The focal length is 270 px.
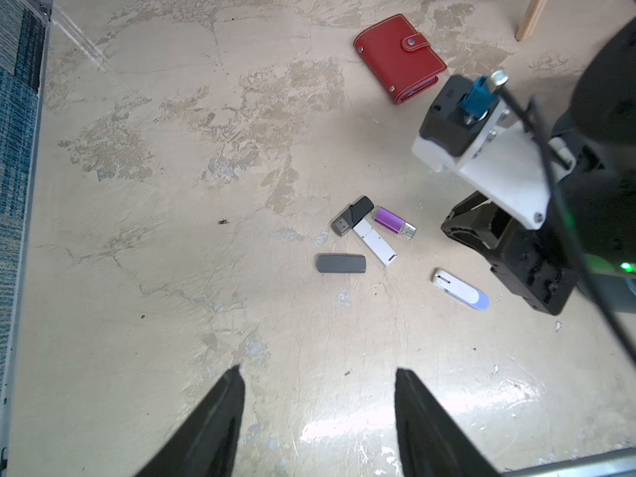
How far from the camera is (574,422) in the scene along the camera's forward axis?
260 mm

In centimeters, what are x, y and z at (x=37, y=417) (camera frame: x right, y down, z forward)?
(-29.6, 17.7, 29.1)

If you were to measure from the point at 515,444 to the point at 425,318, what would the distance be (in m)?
0.134

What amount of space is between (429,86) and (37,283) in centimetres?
53.8

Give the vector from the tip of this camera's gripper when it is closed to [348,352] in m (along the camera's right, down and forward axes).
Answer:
(0.029, 0.065, 0.189)

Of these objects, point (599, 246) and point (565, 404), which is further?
point (565, 404)

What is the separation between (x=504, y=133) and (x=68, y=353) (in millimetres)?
450

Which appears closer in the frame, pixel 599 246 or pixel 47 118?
pixel 599 246

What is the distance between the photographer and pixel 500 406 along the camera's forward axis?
266 millimetres

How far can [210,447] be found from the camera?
2.77 inches

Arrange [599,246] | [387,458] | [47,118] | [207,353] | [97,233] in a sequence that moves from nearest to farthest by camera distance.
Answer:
[599,246] → [387,458] → [207,353] → [97,233] → [47,118]

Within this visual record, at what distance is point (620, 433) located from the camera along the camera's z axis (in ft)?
0.839

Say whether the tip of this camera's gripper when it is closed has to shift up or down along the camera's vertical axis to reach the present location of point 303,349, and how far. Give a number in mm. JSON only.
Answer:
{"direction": "down", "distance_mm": 62}

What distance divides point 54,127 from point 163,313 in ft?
0.985

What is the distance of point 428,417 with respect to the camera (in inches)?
2.78

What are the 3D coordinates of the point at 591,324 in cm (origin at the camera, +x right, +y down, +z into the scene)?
(29.0, 8.5, 27.8)

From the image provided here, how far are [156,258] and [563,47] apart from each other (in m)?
0.589

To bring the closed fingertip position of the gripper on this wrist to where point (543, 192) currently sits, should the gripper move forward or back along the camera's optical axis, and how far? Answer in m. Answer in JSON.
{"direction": "forward", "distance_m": 0.055}

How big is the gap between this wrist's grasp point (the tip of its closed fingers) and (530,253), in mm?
151

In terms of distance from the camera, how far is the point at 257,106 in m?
0.361

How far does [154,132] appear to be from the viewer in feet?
1.186

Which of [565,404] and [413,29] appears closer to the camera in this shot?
[565,404]

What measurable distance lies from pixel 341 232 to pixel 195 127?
0.238 m

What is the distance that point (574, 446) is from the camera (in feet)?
0.839

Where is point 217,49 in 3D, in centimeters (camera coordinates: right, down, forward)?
(-14.6, -25.8, 38.7)

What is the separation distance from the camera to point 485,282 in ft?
0.961

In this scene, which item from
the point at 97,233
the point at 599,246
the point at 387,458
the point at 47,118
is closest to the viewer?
the point at 599,246
